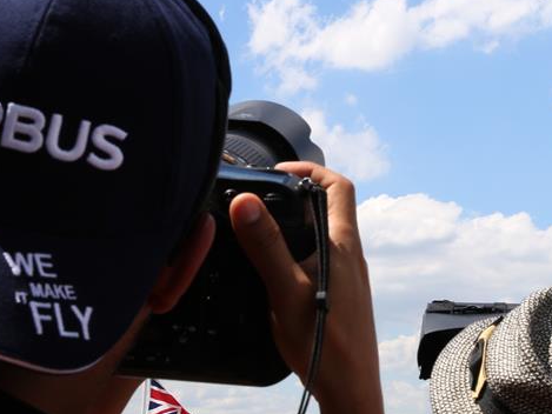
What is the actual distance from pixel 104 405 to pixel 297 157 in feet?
1.78

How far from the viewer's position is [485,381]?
321 cm

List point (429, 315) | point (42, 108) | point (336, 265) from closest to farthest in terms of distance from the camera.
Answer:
point (42, 108) → point (336, 265) → point (429, 315)

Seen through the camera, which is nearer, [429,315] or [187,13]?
[187,13]

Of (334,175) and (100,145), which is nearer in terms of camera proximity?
(100,145)

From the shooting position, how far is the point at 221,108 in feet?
4.43

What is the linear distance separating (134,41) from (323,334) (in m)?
0.54

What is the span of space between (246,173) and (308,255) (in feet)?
0.51

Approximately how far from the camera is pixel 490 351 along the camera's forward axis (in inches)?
128

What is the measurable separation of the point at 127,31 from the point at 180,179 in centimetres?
17

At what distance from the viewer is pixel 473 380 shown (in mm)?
3337

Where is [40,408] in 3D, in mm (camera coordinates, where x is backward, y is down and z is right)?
(-1189, 210, -245)

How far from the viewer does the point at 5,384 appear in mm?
1179

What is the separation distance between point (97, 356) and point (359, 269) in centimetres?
58

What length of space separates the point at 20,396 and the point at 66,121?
0.29 metres

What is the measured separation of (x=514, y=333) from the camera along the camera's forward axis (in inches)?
127

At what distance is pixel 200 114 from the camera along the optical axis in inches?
50.4

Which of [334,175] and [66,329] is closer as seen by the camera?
[66,329]

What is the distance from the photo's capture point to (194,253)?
4.37 feet

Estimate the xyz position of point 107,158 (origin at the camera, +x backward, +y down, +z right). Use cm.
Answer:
(-118, -5, -18)

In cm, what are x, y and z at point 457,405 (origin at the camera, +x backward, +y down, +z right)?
(-330, 58, 53)

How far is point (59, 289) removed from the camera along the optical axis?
118 centimetres

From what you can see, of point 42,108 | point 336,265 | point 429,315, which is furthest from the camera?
point 429,315
